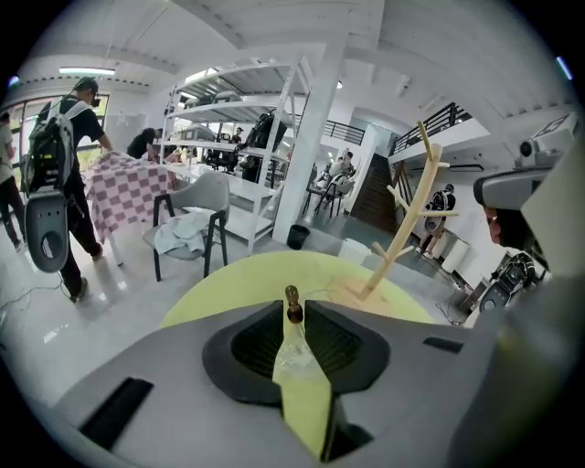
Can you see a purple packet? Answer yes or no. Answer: no
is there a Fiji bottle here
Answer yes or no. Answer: no
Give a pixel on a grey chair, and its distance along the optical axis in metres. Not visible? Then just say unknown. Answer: (210, 194), 0.88 m
